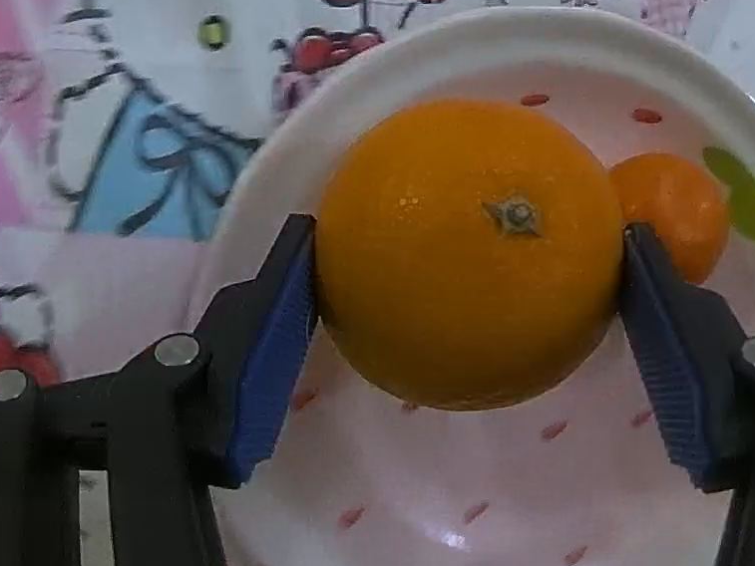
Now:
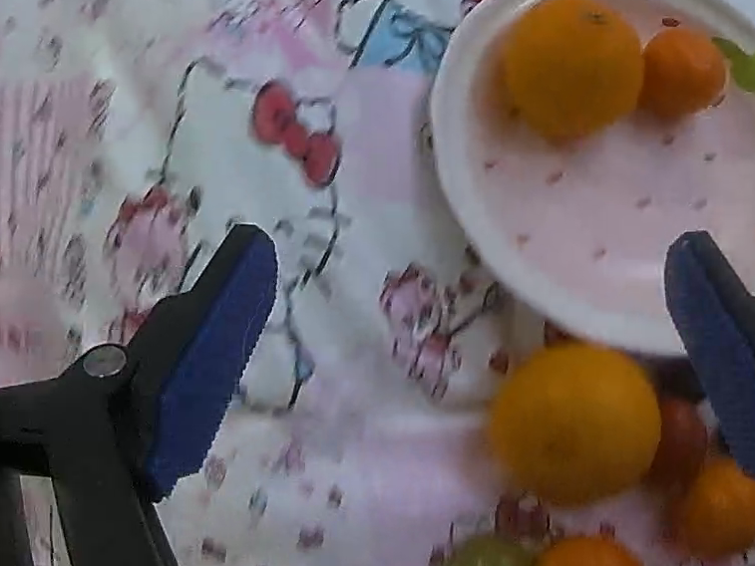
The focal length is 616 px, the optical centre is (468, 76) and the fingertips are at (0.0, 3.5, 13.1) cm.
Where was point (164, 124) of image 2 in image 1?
out of view
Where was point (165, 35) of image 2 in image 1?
out of view
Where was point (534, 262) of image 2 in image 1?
[367, 556]
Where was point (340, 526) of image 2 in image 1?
out of view
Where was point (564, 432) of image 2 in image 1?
out of view
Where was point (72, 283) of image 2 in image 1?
out of view
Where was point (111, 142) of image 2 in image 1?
out of view
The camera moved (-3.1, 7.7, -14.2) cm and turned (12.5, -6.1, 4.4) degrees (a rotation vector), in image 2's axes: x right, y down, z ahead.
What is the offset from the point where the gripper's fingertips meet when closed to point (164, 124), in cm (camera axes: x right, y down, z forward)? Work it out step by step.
In image 1: out of view, so can't triangulate
Depth by eye ≈ 22.8 cm
Right of the camera ≈ -12.3 cm
Down from the camera ≈ 1.9 cm
Offset = (right, down, depth) - fingertips = (-12.3, 1.9, 22.8) - (0.0, 3.5, 13.1) = (-12.3, -1.6, 9.7) cm
Between the fingers? no
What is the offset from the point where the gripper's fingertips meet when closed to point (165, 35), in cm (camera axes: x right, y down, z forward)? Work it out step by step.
In image 1: out of view, so can't triangulate
Depth by eye ≈ 24.5 cm
Right of the camera ≈ -13.2 cm
Down from the camera ≈ -1.8 cm
Offset = (right, down, depth) - fingertips = (-13.2, -1.8, 24.5) - (0.0, 3.5, 13.1) = (-13.2, -5.3, 11.4) cm
Between the fingers? no
